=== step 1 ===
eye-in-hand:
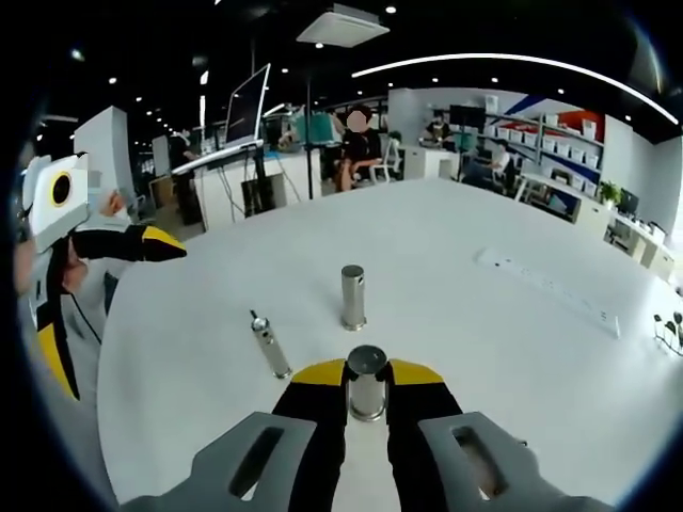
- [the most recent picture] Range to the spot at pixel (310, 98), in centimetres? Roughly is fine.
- 137 cm
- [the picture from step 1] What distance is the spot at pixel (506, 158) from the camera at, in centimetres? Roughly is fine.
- 304 cm
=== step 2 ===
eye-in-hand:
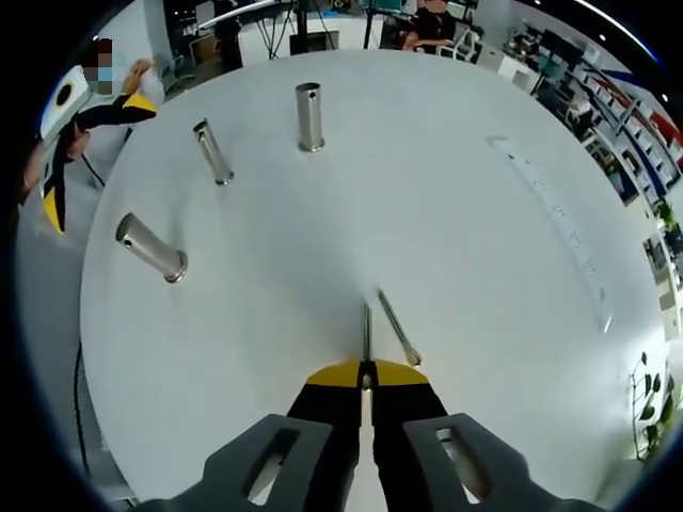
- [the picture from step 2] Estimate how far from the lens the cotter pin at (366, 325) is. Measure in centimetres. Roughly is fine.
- 13 cm
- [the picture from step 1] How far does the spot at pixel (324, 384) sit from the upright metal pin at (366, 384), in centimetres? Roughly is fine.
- 3 cm
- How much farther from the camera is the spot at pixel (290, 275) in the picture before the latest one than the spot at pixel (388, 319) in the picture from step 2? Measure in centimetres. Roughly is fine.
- 15 cm
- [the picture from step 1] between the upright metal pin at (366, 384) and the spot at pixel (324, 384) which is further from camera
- The upright metal pin at (366, 384)
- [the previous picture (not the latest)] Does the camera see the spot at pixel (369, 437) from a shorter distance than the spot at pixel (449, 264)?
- Yes
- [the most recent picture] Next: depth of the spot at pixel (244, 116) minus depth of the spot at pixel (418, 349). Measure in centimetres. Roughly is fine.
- 9 cm
